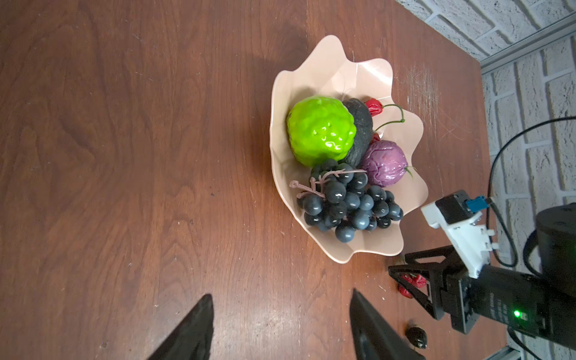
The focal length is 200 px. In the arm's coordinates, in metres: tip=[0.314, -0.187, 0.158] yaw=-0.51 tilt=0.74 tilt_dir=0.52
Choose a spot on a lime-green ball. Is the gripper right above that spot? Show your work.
Lime-green ball: pixel (321, 120)
Going straight down, the gripper lands at: (224, 254)
Offset right in the image ≈ 0.082 m
Offset up in the image ≈ 0.133 m
Image right, in the arm's axes = (cos(yaw), sin(yaw)) = (cos(-0.51), sin(-0.51)) = (0.873, -0.488)
Image up, in the arm's axes = (-sin(yaw), cos(yaw)) = (0.488, 0.873)
Move = offset right × image right + offset up × image up = 0.082 × (0.873, -0.488) + 0.133 × (0.488, 0.873) = (0.136, 0.076) m
Target = tip + move = (0.314, -0.187) + (0.136, 0.076) = (0.450, -0.111) m
Length of the move = √(0.136² + 0.076²) = 0.156 m
Lined up (within 0.02 m)? 0.156 ≥ 0.02, so no
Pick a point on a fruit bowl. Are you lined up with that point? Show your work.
Fruit bowl: pixel (327, 75)
Going straight down, the gripper lands at: (224, 254)
Offset right in the image ≈ 0.124 m
Offset up in the image ≈ 0.219 m
Image right, in the arm's axes = (cos(yaw), sin(yaw)) = (cos(-0.51), sin(-0.51)) = (0.873, -0.488)
Image up, in the arm's axes = (-sin(yaw), cos(yaw)) = (0.488, 0.873)
Move = offset right × image right + offset up × image up = 0.124 × (0.873, -0.488) + 0.219 × (0.488, 0.873) = (0.215, 0.131) m
Target = tip + move = (0.314, -0.187) + (0.215, 0.131) = (0.529, -0.056) m
Length of the move = √(0.215² + 0.131²) = 0.252 m
Lined up (within 0.02 m)? 0.252 ≥ 0.02, so no
